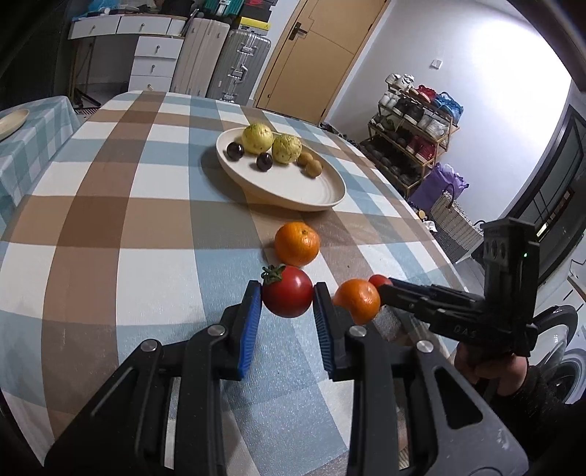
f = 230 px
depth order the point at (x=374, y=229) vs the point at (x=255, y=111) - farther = point at (x=255, y=111)
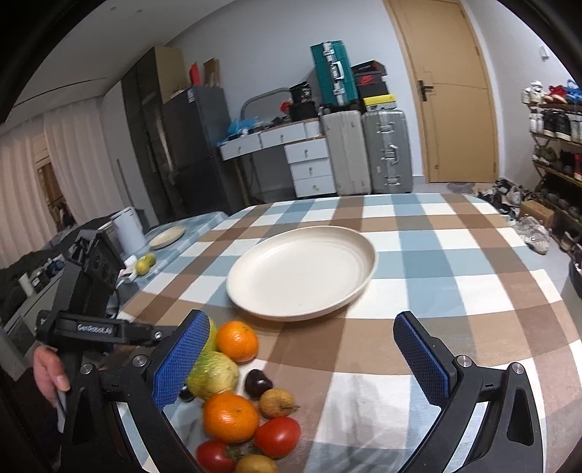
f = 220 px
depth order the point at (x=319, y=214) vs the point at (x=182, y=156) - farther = point at (x=182, y=156)
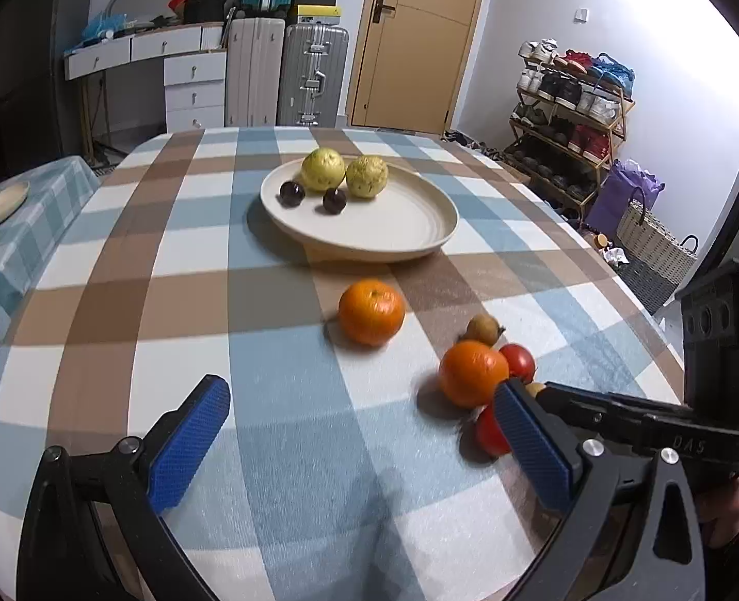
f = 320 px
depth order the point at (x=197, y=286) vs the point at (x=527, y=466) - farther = point at (x=197, y=286)
